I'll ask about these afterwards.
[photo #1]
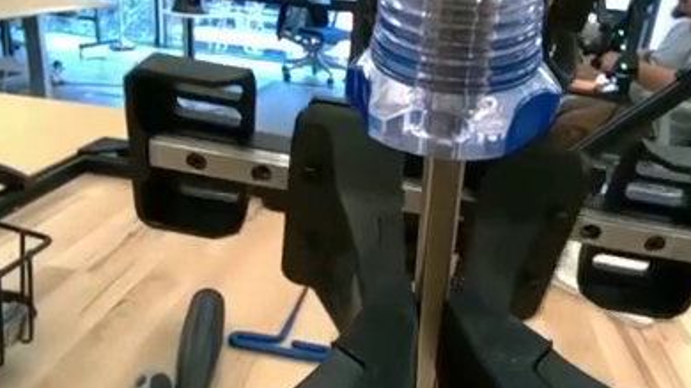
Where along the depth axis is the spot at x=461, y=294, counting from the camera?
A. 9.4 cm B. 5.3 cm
A
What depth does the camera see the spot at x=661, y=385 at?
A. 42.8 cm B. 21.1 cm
A
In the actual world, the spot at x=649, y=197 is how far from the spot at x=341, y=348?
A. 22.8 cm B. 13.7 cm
B
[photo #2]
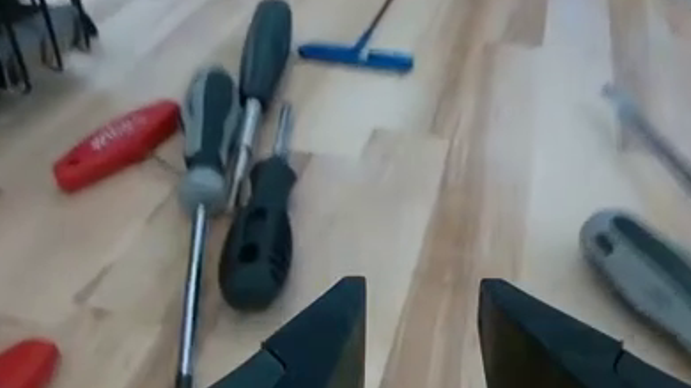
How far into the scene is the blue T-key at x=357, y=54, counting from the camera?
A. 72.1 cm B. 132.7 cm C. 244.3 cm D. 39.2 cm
D
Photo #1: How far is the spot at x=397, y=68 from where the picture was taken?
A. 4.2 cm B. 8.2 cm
B
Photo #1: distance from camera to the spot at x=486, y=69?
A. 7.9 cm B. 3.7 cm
A
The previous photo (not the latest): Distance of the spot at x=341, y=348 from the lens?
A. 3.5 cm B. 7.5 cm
B
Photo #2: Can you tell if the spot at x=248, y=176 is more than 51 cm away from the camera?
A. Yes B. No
B
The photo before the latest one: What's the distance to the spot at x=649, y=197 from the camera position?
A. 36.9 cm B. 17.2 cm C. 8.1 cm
B
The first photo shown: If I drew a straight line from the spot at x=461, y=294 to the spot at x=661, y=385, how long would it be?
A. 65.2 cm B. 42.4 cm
B
